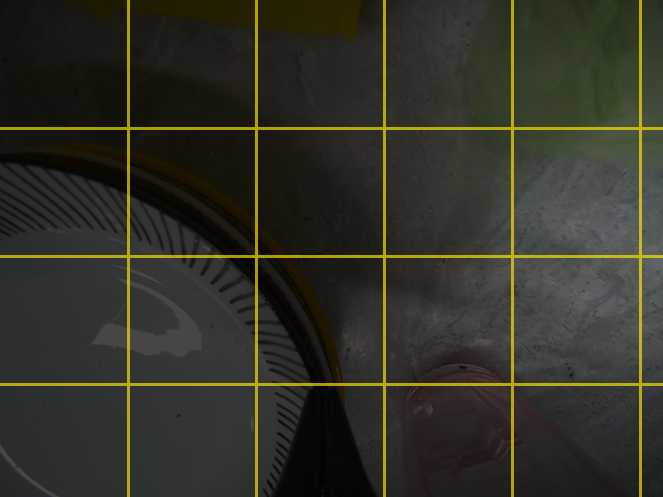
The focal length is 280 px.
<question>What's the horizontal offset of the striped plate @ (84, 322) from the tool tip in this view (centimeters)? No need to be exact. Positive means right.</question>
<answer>-10</answer>
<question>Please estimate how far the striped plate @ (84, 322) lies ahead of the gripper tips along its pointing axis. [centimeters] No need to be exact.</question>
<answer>3</answer>
